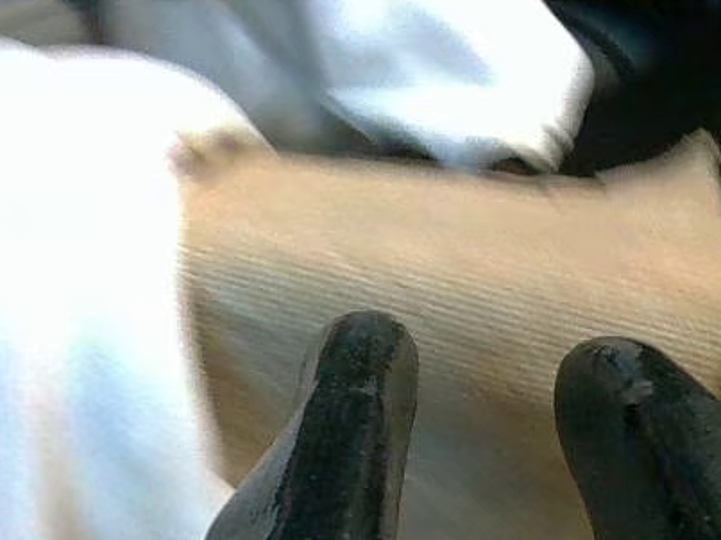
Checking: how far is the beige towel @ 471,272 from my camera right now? 12.4 centimetres
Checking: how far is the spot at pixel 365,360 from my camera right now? 8.3 centimetres
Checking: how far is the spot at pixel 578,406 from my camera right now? 8.9 centimetres
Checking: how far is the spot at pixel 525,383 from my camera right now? 11.8 centimetres
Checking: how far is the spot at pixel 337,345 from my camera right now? 8.9 centimetres
